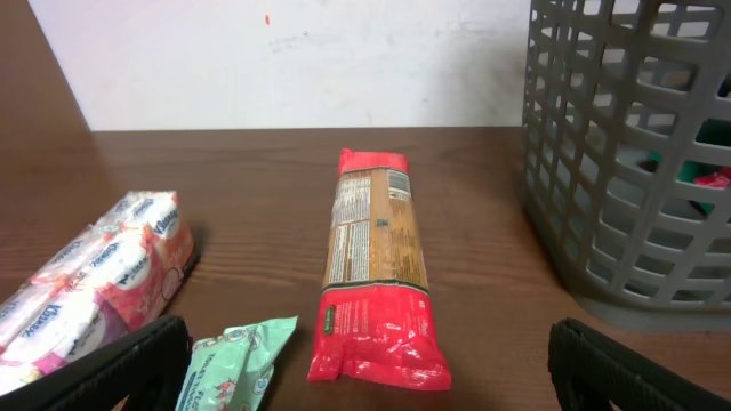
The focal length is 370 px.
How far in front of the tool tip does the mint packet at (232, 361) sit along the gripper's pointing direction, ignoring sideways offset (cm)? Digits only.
8.3

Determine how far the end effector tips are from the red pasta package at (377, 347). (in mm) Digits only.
160

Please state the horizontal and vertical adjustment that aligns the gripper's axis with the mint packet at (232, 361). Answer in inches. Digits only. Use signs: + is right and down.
[-3.1, 4.1]

